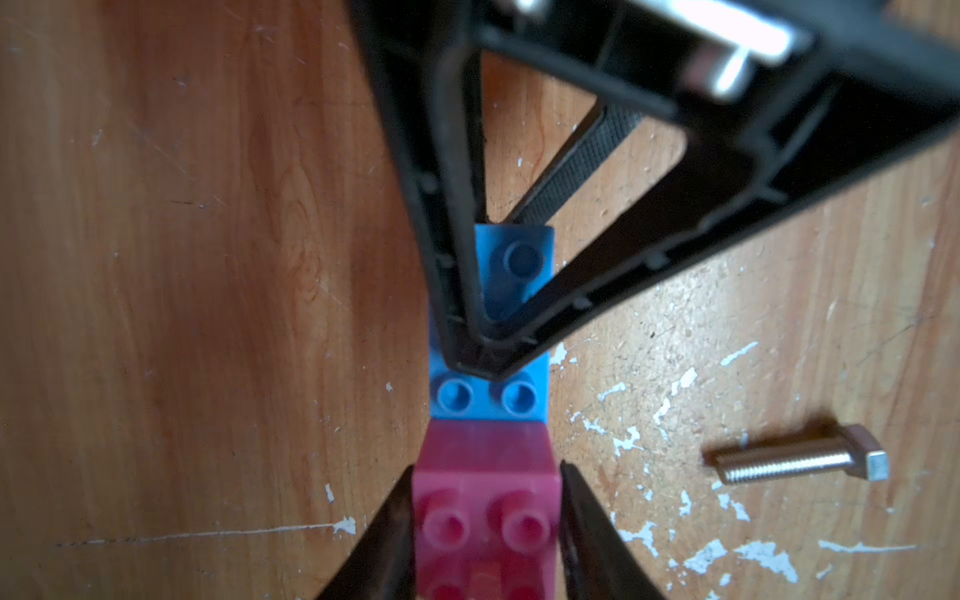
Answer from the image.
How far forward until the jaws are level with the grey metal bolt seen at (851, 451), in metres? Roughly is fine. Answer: 0.04 metres
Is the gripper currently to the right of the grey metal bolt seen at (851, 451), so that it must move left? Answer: nope
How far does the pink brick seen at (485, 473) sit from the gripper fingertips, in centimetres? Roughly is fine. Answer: 3 centimetres
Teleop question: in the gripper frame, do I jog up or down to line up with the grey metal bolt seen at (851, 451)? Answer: down
